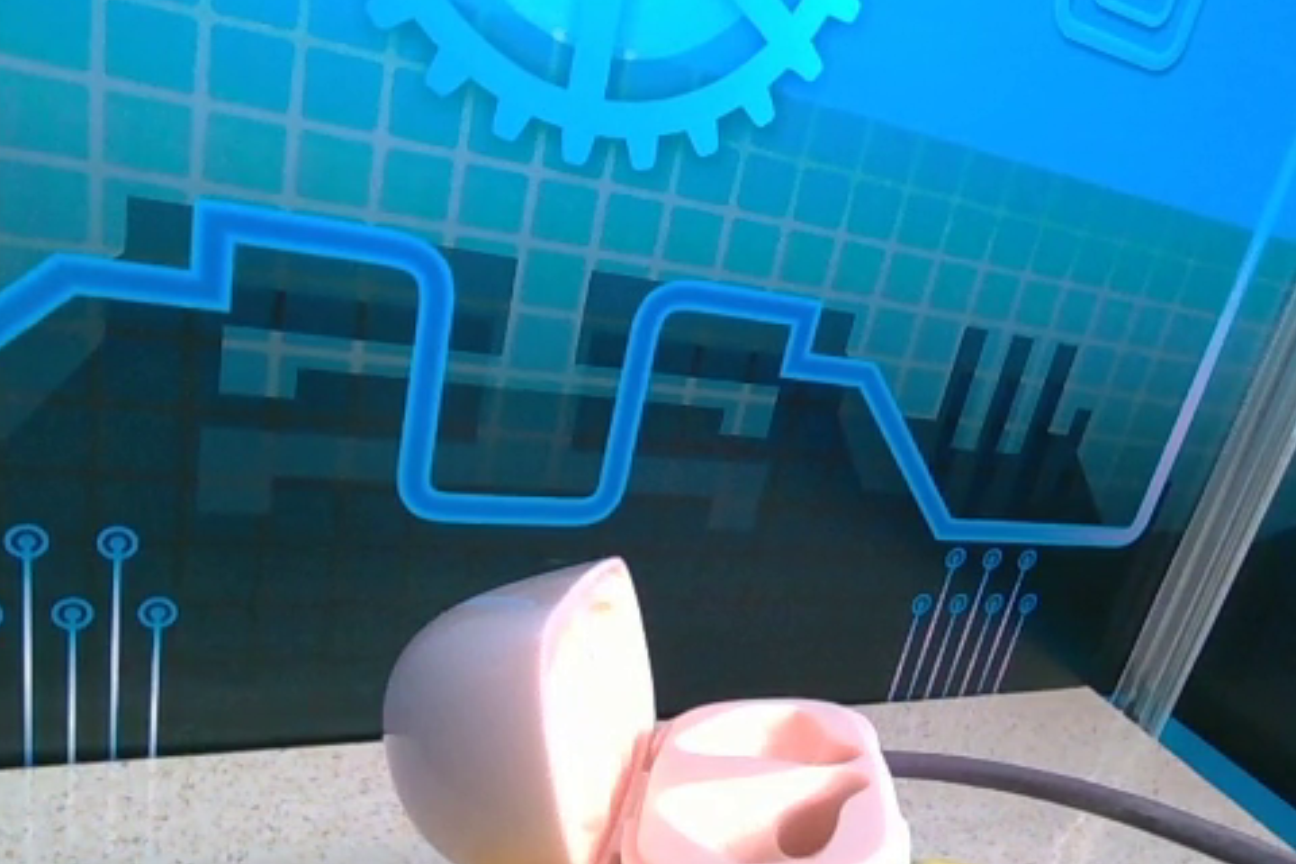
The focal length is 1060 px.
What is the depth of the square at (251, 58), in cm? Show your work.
Physical span: about 3.1 cm
Edges: (245, 104), (256, 30)
Apparent span = sqrt((256 - 245)^2 + (104 - 30)^2) = 75 px
Depth = focal length * physical span / apparent span = 1060 * 3.1 / 75 = 43.8 cm
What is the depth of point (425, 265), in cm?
52.4
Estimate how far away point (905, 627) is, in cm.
79.6
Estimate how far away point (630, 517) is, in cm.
64.3
